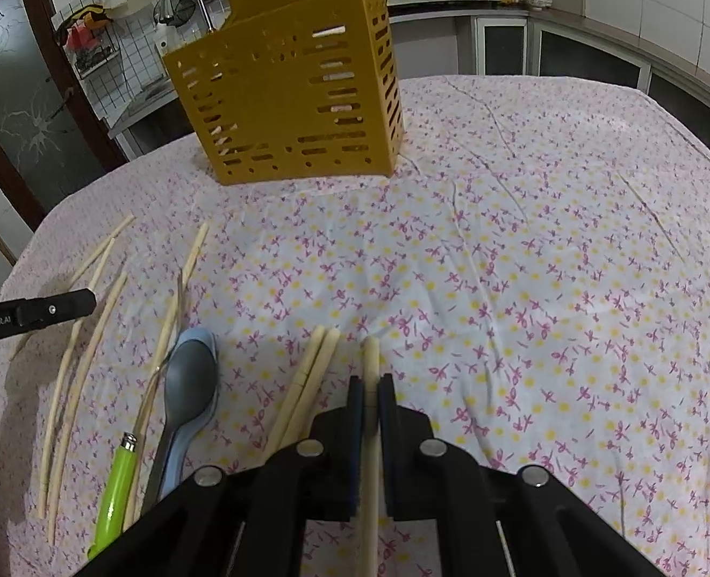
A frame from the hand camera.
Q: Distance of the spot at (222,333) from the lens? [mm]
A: 165 mm
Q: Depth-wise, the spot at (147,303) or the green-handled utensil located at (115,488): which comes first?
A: the green-handled utensil located at (115,488)
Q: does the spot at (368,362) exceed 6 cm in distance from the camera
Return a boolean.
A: true
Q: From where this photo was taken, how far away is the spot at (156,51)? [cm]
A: 88.5 cm
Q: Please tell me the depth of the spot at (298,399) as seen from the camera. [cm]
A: 13.5 cm
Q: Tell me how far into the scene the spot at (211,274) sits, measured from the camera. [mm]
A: 194 mm
